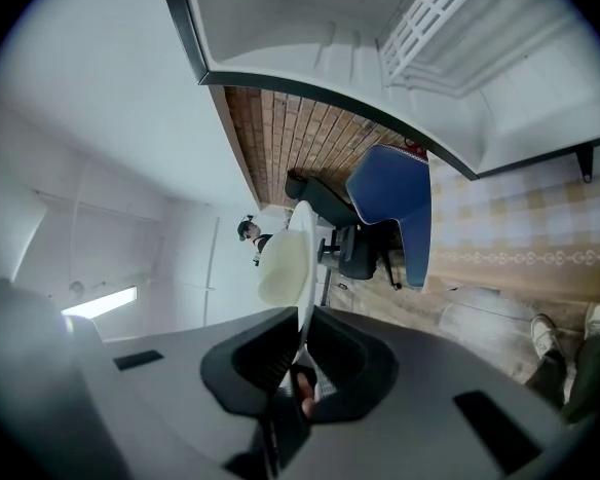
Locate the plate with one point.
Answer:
(299, 247)

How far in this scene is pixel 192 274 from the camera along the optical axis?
229.4 cm

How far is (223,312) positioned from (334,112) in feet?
9.70

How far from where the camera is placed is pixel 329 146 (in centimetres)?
78.6

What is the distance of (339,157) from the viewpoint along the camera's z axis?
0.88 metres

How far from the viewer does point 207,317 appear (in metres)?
2.32

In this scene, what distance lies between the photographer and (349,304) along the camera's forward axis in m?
2.13

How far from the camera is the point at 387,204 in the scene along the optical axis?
66.5 centimetres

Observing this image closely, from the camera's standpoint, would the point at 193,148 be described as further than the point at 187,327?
No

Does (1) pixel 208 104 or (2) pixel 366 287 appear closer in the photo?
(1) pixel 208 104

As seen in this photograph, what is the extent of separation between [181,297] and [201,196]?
1.77 metres

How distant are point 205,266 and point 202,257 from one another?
161 mm

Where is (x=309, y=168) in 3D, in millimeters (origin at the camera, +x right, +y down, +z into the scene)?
(73, -536, 1084)

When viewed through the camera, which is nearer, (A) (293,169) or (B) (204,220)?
(A) (293,169)

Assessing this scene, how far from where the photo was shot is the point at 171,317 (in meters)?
2.18

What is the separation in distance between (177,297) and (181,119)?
9.313 feet

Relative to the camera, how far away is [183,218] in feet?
7.42

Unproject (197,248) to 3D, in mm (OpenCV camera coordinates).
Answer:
(-1696, 153, 2317)
